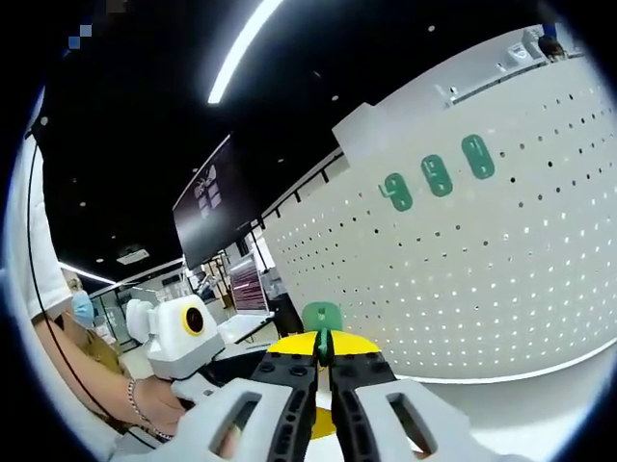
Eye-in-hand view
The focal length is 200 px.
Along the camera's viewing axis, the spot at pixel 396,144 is 203 mm out.
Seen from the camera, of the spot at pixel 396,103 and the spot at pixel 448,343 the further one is the spot at pixel 396,103.
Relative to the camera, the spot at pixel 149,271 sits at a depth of 4289 mm.
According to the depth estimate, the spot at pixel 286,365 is 68 mm from the camera.
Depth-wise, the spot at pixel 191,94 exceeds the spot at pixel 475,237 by 1262 mm.
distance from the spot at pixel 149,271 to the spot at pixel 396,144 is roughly 6532 mm
